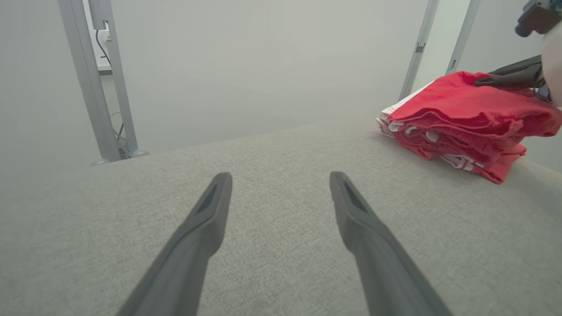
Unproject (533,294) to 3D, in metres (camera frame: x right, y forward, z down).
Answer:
(0.182, 0.162, 0.099)

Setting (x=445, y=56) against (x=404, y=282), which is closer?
(x=404, y=282)

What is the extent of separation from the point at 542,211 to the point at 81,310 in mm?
415

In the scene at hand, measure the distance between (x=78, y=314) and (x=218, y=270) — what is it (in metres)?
0.076

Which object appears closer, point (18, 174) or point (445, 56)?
point (18, 174)

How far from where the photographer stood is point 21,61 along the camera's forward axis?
1.250 feet

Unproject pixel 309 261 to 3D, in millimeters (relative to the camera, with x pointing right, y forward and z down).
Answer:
(20, 167, 71)

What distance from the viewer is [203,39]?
1.742 feet

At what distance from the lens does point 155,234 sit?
0.178 metres

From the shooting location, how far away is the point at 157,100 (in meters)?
0.535

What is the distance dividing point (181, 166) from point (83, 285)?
14.4 cm

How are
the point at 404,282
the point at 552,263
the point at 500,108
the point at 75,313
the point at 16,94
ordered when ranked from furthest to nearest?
the point at 16,94, the point at 500,108, the point at 552,263, the point at 75,313, the point at 404,282

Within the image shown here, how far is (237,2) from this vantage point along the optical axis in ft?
1.752

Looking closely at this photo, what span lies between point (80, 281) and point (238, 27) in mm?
558

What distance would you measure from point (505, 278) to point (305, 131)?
0.296m

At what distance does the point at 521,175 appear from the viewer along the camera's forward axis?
1.046 feet

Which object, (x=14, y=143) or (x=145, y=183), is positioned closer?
(x=145, y=183)

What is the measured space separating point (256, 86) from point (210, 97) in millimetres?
125

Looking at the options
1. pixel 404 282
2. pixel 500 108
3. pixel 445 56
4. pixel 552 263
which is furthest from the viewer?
pixel 445 56

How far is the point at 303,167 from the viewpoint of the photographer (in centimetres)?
28.0

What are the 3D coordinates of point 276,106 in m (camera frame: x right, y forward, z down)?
(-0.010, 0.711, -0.147)

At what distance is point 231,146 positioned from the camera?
0.319m

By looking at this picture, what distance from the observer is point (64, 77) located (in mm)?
424
